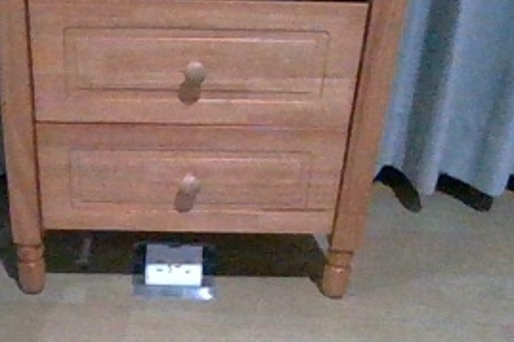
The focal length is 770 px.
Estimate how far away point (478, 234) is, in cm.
120.0
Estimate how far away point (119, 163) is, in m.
0.906
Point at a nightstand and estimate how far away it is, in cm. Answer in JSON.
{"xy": [197, 39], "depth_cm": 84.3}
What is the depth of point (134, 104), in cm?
87.3
